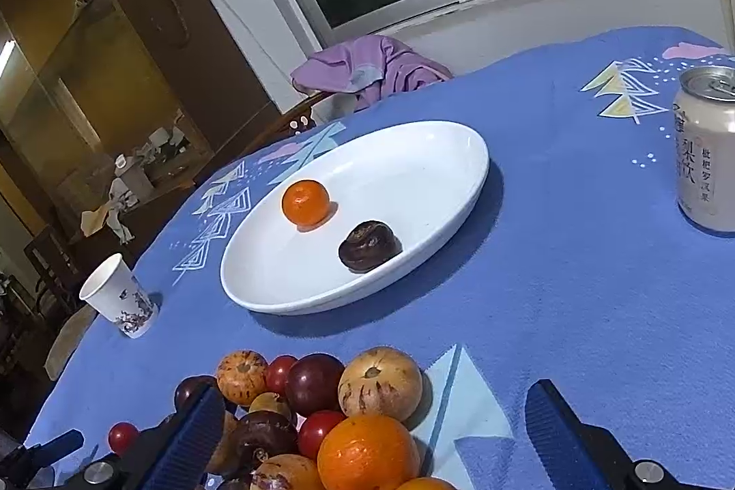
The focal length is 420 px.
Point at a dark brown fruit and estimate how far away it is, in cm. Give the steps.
Location: (372, 242)
Opposite edges: (342, 262), (391, 230)
Size in pixels = √((391 - 342)² + (262 - 230)²) = 59 px
Real size ≈ 4.3 cm
Depth = focal length × real size / size in pixels = 420 × 4.3 / 59 = 30.6 cm
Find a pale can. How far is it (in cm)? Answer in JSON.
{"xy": [721, 110], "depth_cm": 15.3}
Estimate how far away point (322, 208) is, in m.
0.400
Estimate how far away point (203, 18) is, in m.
1.193
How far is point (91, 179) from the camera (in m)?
1.617
